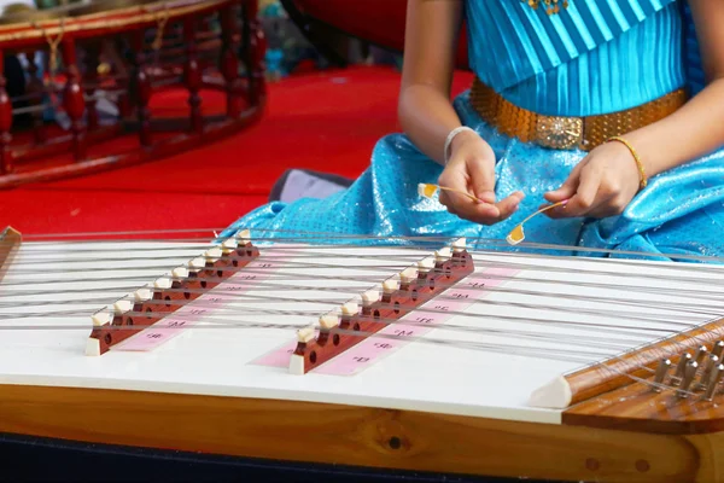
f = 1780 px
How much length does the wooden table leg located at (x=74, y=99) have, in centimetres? Approximately 23.8 cm.
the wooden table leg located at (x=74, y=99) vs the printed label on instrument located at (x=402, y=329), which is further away My answer is the wooden table leg.
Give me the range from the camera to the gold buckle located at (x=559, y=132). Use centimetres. It's about 215.4 cm away.
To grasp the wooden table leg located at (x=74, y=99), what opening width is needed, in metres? About 0.041 m across.
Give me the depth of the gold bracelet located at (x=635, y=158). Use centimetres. Its depth is about 200.2 cm.
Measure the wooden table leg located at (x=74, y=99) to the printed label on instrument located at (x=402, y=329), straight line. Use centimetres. The distance is about 198.9 cm.
